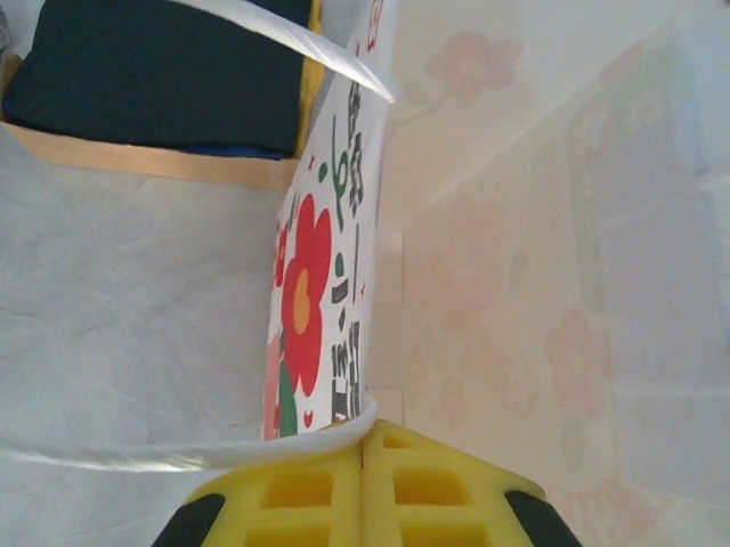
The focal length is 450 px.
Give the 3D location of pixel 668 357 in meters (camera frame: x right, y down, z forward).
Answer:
(0.129, 0.034, 0.185)

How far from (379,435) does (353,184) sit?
7.1cm

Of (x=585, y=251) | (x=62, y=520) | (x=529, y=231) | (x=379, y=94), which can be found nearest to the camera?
(x=379, y=94)

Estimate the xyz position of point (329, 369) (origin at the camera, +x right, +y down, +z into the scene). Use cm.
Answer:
(-0.9, 2.8, 13.2)

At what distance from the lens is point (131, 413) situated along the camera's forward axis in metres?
0.322

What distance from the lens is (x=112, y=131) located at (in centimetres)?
31.5

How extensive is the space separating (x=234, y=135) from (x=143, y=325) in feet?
0.521

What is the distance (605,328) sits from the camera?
21.2 cm

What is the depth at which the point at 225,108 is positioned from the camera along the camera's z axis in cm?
33.9

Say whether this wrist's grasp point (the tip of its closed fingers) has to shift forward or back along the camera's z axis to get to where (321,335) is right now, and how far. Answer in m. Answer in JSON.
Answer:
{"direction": "forward", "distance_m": 0.051}

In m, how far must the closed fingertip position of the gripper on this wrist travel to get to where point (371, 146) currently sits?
0.070

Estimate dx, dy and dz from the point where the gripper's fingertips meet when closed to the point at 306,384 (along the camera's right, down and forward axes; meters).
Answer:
(-0.019, 0.004, 0.066)

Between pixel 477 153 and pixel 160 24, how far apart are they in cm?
27.1

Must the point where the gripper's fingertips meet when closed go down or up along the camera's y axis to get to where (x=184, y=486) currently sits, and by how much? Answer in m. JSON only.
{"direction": "down", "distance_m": 0.116}

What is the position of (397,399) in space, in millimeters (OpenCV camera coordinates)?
(30, 97, 351)

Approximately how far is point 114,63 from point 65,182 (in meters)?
0.101

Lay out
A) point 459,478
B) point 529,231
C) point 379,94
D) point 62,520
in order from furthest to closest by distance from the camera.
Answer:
point 62,520, point 529,231, point 379,94, point 459,478

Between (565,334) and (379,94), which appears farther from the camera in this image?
(565,334)

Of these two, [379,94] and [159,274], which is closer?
[379,94]

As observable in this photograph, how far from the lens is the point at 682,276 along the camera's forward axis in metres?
0.182

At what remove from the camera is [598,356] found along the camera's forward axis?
0.703 ft

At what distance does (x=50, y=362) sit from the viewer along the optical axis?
0.320 m

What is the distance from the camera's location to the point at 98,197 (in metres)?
0.354

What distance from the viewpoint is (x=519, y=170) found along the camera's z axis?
26.7 centimetres

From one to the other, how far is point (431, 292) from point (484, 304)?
0.177ft

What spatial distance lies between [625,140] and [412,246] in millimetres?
177

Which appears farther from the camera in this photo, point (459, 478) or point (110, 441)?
point (110, 441)
